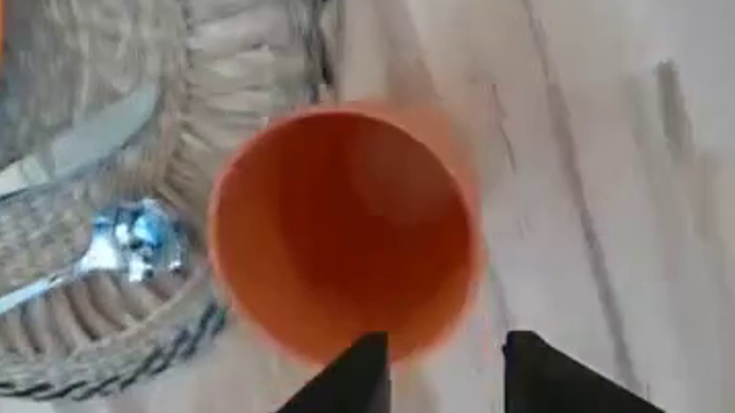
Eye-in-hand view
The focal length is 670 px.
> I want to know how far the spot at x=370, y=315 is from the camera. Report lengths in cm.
About 23cm from the camera.
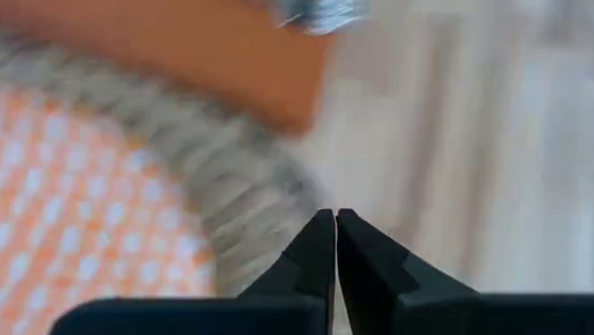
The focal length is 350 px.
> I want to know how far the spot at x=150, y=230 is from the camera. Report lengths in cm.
About 17cm from the camera.
